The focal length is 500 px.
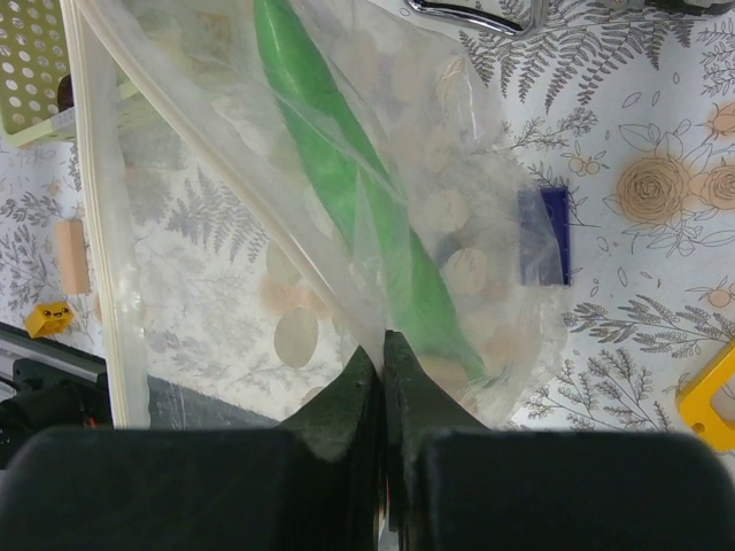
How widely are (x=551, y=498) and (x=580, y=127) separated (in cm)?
33.1

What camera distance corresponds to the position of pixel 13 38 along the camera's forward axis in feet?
1.467

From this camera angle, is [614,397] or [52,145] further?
[52,145]

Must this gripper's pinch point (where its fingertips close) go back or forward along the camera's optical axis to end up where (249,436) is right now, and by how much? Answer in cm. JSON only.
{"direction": "back", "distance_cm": 11.4}

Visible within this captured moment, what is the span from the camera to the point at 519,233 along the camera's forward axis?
32.8 centimetres

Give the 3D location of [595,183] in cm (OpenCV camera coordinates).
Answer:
(14.8, -6.0, 31.6)

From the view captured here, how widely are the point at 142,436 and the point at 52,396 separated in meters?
0.583

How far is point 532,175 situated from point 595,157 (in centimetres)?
4.0

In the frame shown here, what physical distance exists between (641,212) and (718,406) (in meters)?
0.129

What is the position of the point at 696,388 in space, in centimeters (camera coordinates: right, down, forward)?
(20.0, 6.9, 29.1)

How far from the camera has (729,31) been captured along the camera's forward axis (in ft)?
0.913

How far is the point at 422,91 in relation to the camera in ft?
1.078

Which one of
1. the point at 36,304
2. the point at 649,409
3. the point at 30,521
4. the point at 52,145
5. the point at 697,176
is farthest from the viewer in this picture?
the point at 36,304

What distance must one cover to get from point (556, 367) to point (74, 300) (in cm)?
49.1

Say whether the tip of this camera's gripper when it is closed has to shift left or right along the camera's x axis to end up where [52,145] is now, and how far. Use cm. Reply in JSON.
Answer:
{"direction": "left", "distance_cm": 33.5}

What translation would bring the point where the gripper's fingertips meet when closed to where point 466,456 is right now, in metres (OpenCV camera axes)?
(0.001, -0.008, -0.116)

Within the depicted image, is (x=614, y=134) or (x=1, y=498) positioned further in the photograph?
(x=614, y=134)

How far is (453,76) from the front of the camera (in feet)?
1.107

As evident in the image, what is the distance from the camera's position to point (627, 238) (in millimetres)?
311

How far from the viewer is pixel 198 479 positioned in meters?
0.033

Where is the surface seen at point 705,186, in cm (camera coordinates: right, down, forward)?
(20.4, -5.4, 29.0)

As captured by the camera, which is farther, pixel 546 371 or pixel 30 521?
pixel 546 371

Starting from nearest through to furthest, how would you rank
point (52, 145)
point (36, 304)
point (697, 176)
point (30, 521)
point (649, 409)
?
point (30, 521), point (697, 176), point (649, 409), point (52, 145), point (36, 304)

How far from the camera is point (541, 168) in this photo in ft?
1.079

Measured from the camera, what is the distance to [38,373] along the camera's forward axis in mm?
559

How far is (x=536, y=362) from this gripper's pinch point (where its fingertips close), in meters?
0.220
